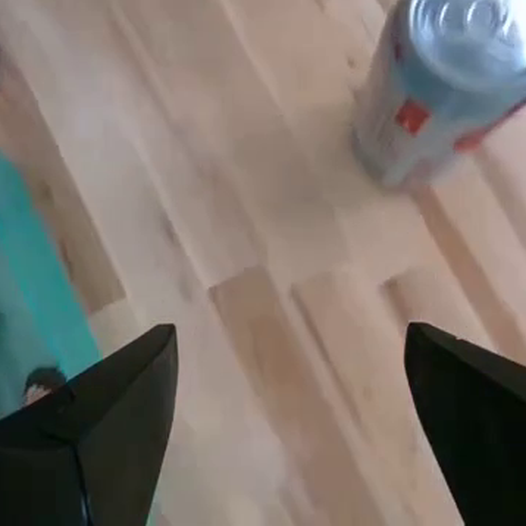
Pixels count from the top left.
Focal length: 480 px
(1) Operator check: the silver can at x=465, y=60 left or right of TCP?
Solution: right
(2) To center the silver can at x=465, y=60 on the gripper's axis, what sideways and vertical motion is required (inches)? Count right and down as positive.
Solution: 2.5, -2.5
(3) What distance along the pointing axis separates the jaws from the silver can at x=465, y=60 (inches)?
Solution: 3.3
